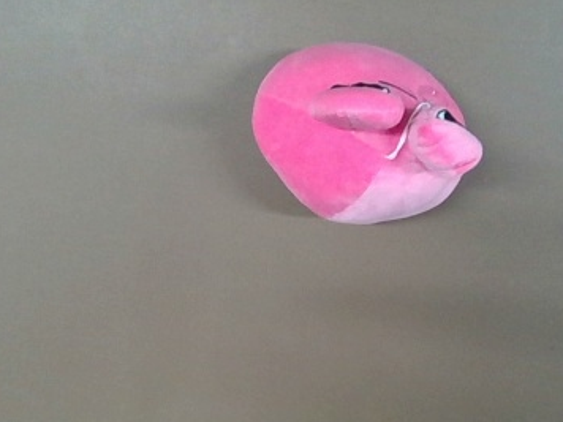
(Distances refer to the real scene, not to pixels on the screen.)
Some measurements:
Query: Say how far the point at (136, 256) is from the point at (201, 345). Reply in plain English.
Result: 11.7cm or so.
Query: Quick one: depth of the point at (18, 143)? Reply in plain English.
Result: Approximately 61.4cm.
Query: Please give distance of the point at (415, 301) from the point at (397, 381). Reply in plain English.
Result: roughly 9.2cm
